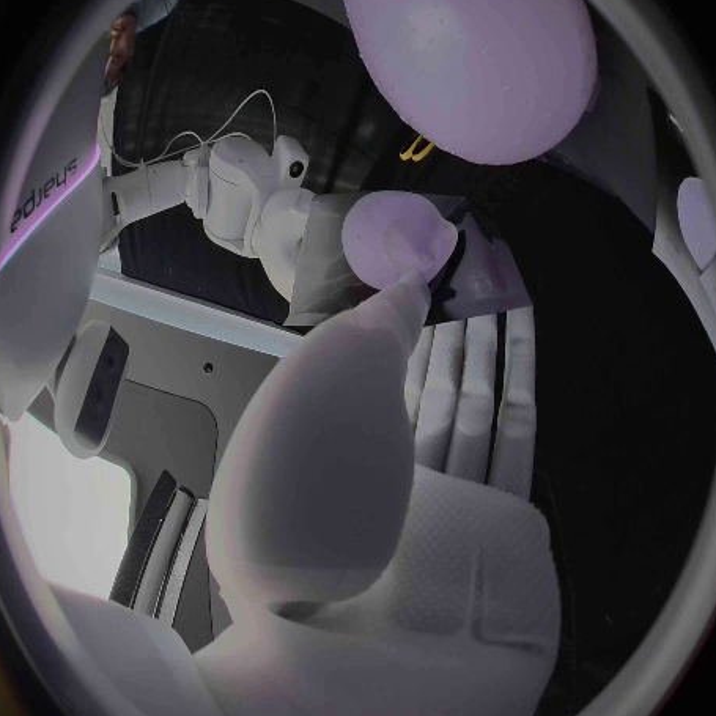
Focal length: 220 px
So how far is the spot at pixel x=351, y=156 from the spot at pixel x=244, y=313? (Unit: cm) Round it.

122cm

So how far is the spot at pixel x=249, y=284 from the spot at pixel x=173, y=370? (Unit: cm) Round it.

73cm

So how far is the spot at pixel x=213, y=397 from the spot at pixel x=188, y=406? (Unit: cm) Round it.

18cm

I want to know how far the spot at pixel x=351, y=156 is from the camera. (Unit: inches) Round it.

35in

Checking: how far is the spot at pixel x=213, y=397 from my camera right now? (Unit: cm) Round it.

123cm

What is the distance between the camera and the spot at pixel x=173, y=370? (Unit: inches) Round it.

45in

